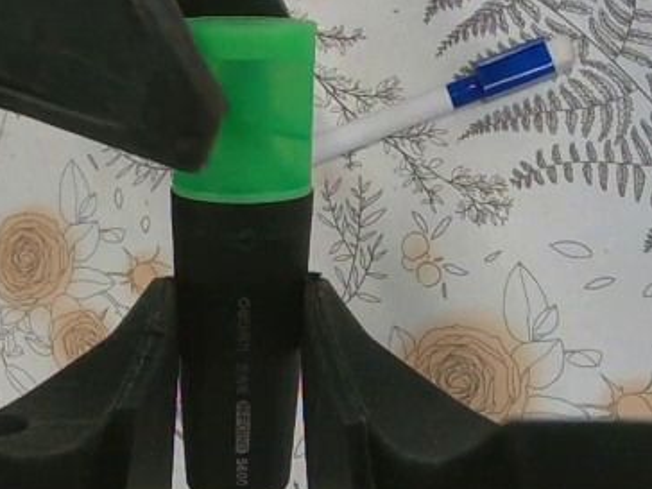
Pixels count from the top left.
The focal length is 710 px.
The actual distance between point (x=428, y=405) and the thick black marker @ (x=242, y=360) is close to 0.063 m.
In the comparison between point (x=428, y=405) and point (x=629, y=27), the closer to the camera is point (x=428, y=405).
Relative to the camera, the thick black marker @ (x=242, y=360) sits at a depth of 0.140 m.
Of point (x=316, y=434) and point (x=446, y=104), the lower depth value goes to point (x=316, y=434).
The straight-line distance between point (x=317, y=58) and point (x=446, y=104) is 0.051 m.
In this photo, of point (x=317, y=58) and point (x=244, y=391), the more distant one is point (x=317, y=58).
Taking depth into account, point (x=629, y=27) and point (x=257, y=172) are 0.166 m apart.
